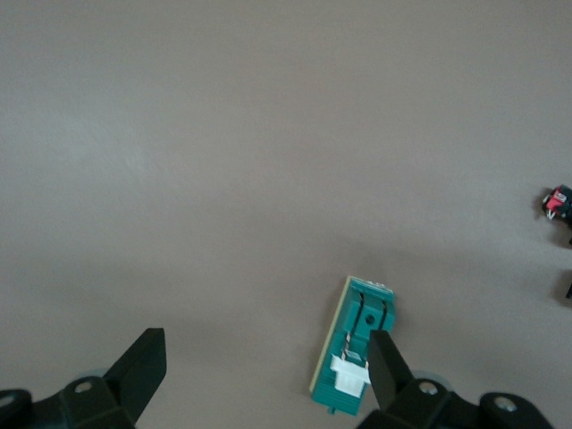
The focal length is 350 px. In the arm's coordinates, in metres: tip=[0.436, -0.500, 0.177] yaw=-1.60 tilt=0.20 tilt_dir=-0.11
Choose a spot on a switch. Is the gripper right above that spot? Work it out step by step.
Switch: at (353, 349)
Spot straight below the gripper: (276, 301)
Offset right in the picture ≈ 0.068 m
Offset up in the picture ≈ -0.038 m
Picture right, in the arm's axes = (cos(yaw), sin(yaw)) = (cos(-1.60), sin(-1.60)) = (-0.029, -1.000)
Picture up, in the arm's axes = (-sin(yaw), cos(yaw)) = (1.000, -0.029)
Move = offset right * picture right + offset up * picture up = 0.068 * (-0.029, -1.000) + (-0.038) * (1.000, -0.029) = (-0.040, -0.067) m
Goal = tip + move = (0.436, -0.500) + (-0.040, -0.067) = (0.396, -0.567) m
Length of the move = sqrt((-0.040)^2 + (-0.067)^2) = 0.078 m
Lined up (within 0.02 m)? 0.078 >= 0.02, so no
